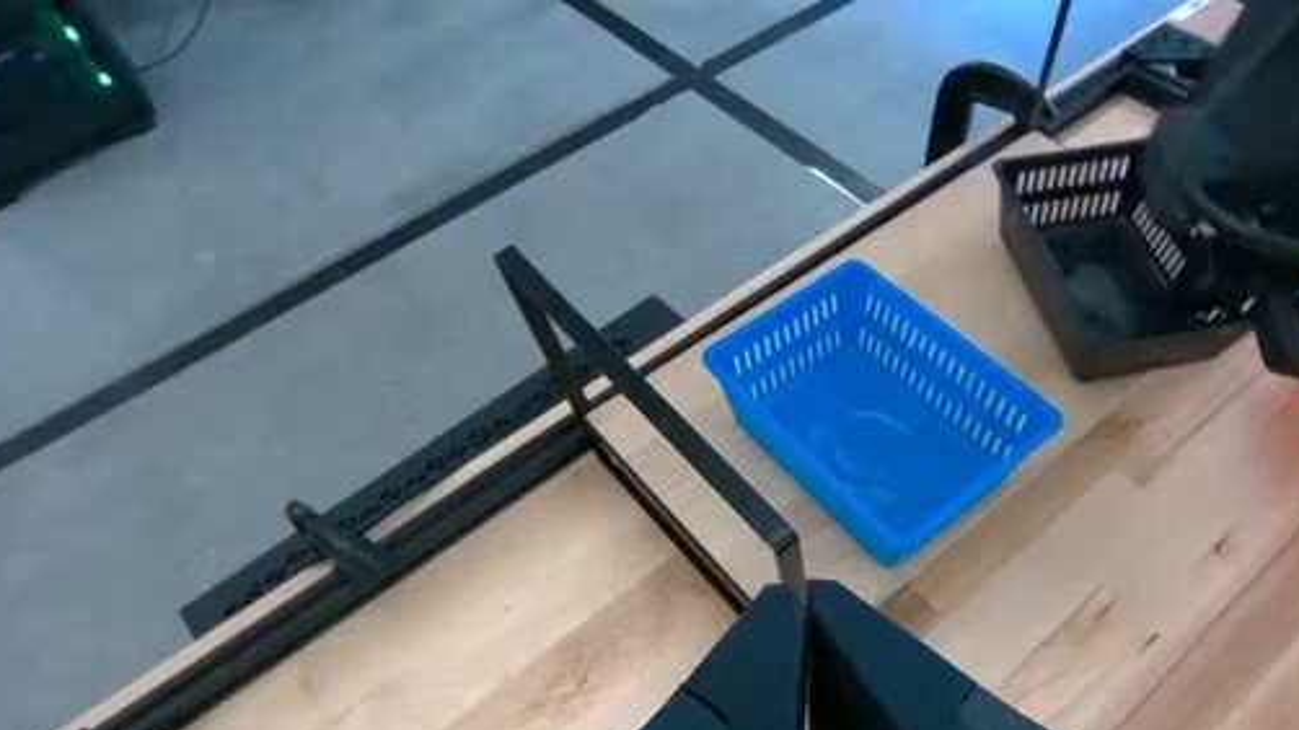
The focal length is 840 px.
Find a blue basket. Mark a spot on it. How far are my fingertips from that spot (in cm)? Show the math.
Where the fingertips would meet: pixel (797, 620), depth ≈ 11.0 cm
Blue basket: pixel (899, 423), depth ≈ 49.5 cm
Ahead = object depth - fingertip depth = 49.5 - 11.0 = 38.5 cm
Right of the fingertips ≈ 9.6 cm
Down from the fingertips ≈ -4.9 cm
Total distance = √(ahead² + right² + down²) = √(38.5² + 9.6² + (-4.9)²) = 40.0 cm
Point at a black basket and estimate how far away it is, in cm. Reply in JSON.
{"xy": [1101, 257], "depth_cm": 58.8}
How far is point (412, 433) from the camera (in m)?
1.669
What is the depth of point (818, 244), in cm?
62.0
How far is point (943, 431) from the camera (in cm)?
49.0
